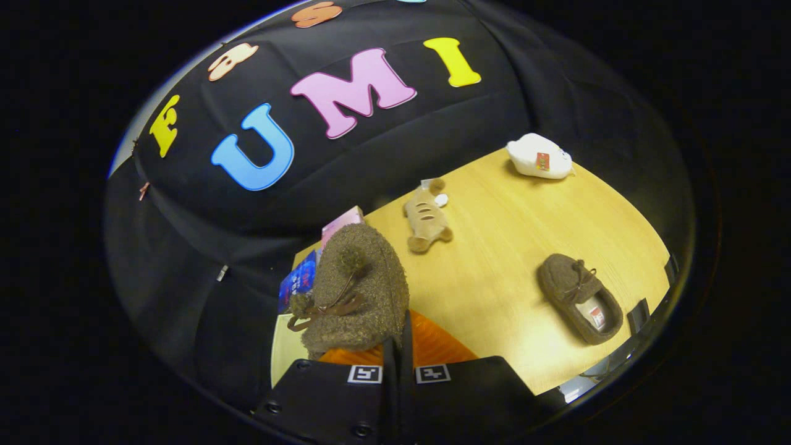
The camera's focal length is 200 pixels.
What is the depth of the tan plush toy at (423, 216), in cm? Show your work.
Real span ≈ 10.1 cm
Endpoints: (407, 219), (444, 213)
Apparent span = √((444 - 407)² + (219 - 213)²) = 37 px
Distance from the camera = focal length × real span / apparent span = 200 × 10.1 / 37 = 54.6 cm
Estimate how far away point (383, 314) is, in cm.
11.1
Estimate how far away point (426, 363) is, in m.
0.072
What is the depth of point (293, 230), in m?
0.833
